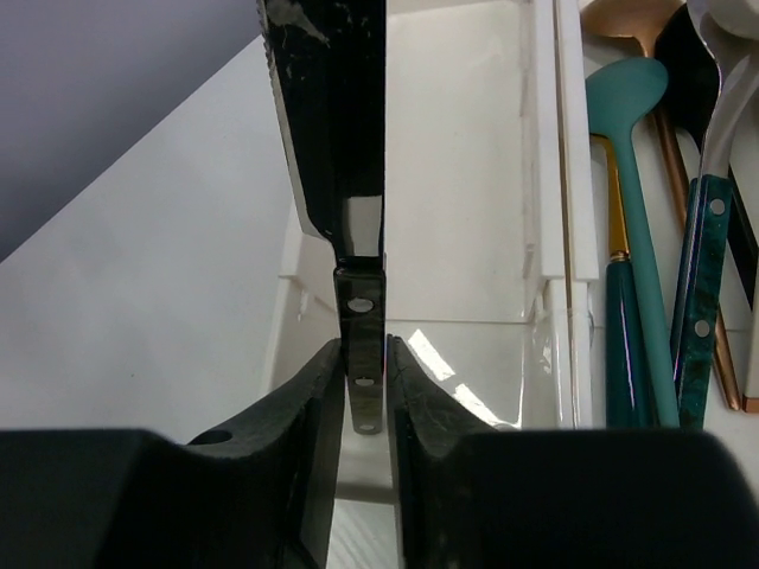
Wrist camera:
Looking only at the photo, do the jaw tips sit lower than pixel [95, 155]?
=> yes
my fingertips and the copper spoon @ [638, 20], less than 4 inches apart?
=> no
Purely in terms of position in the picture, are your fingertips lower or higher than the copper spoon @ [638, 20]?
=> lower
